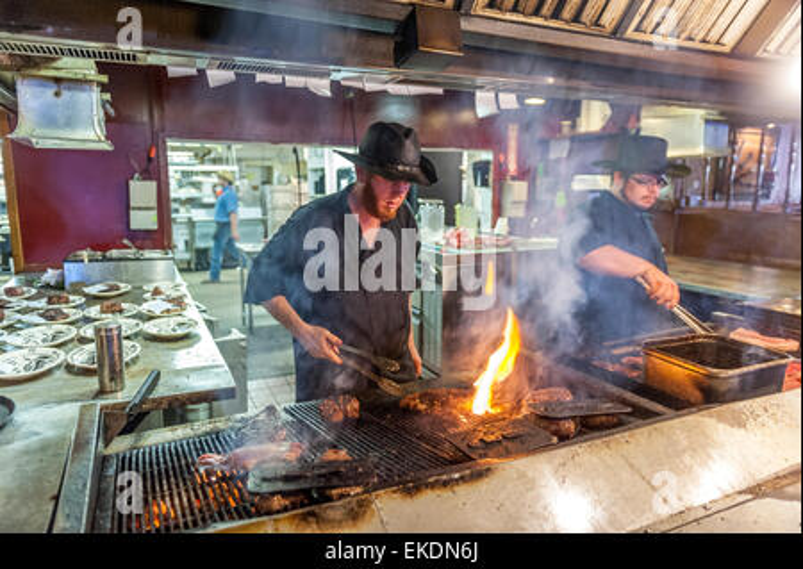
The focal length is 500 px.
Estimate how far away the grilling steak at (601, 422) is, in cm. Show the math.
Endpoints: (580, 424), (622, 420)
Physical size ≈ 16.7 cm
Size in the image = √((622 - 580)² + (424 - 420)²) = 42 px
Depth = focal length × physical size / size in the image = 500 × 16.7 / 42 = 198.8 cm
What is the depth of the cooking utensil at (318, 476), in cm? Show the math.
Endpoints: (247, 479), (374, 471)
Physical size ≈ 38.5 cm
Size in the image = √((374 - 247)² + (479 - 471)²) = 127 px
Depth = focal length × physical size / size in the image = 500 × 38.5 / 127 = 151.6 cm
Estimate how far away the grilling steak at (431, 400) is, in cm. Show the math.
Endpoints: (398, 404), (471, 397)
Physical size ≈ 32.0 cm
Size in the image = √((471 - 398)² + (404 - 397)²) = 73 px
Depth = focal length × physical size / size in the image = 500 × 32.0 / 73 = 219.2 cm
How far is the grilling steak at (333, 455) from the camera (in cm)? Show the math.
Endpoints: (319, 457), (351, 456)
Physical size ≈ 10.6 cm
Size in the image = √((351 - 319)² + (457 - 456)²) = 32 px
Depth = focal length × physical size / size in the image = 500 × 10.6 / 32 = 165.6 cm
